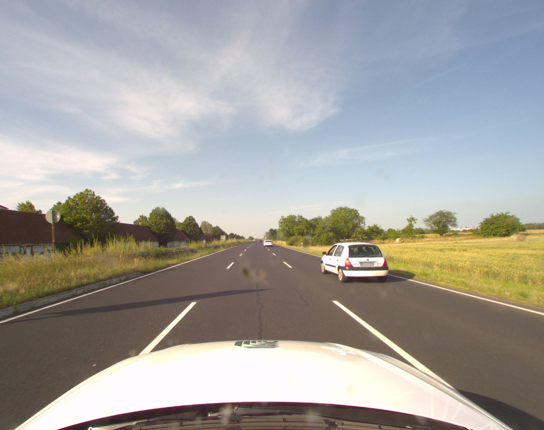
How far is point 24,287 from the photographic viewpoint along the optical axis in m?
6.47

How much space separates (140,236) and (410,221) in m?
70.3

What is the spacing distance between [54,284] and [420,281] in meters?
11.6

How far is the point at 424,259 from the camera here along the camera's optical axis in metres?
16.6

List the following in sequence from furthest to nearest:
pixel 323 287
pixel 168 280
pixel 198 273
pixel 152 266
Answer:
pixel 152 266, pixel 198 273, pixel 168 280, pixel 323 287

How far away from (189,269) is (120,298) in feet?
24.3

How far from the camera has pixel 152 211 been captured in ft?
234

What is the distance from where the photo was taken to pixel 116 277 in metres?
9.93

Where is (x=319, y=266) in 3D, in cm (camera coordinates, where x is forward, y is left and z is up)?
(1534, -265, -291)

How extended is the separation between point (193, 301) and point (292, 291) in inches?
113

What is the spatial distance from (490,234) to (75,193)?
10185 cm

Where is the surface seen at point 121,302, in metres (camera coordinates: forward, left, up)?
(6.53, 3.95, -2.24)

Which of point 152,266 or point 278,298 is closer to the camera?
point 278,298

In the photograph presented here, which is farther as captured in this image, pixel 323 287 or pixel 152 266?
pixel 152 266

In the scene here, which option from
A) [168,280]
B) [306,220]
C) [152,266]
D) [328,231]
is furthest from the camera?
[306,220]

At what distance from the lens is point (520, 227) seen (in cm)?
7627

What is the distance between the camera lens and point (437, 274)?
11.0 meters

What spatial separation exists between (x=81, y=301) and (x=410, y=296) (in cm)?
855

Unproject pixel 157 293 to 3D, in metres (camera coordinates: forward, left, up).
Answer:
(7.58, 3.44, -2.32)

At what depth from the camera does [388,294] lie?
750 centimetres

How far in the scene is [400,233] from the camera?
247 feet

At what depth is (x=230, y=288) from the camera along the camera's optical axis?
842 centimetres
